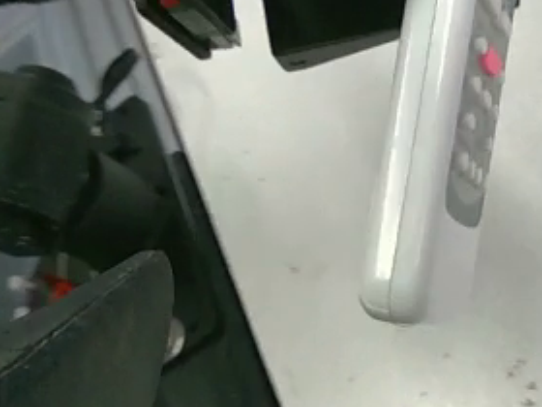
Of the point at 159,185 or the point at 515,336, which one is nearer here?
the point at 515,336

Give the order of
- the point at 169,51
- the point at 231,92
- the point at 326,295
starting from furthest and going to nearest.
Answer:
the point at 169,51, the point at 231,92, the point at 326,295

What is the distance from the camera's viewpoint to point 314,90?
1.555 ft

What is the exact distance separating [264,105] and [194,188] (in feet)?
0.23

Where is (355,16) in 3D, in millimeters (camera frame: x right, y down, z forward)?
(26, -57, 231)

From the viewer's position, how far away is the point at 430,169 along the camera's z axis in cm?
16.4

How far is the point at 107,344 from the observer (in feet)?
0.40

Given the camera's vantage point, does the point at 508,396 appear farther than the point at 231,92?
No

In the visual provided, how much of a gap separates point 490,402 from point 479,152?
0.20m

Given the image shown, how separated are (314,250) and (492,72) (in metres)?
0.26

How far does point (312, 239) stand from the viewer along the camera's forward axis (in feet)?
1.42

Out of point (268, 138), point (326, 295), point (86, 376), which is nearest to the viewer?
point (86, 376)

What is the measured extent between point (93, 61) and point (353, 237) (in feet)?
0.97

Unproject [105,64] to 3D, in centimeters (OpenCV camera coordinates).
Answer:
(-12.5, -10.6, 60.2)

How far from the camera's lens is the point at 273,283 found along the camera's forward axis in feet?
1.43

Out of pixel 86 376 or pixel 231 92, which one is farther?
pixel 231 92

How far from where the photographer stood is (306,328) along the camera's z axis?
413mm

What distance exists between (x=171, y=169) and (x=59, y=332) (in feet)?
1.34

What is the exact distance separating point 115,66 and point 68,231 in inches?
7.45

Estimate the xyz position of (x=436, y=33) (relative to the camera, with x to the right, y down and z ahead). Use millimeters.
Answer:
(37, -38, 168)

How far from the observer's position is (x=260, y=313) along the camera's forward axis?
434 mm

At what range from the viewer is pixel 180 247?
475 millimetres

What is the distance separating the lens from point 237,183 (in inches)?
18.98
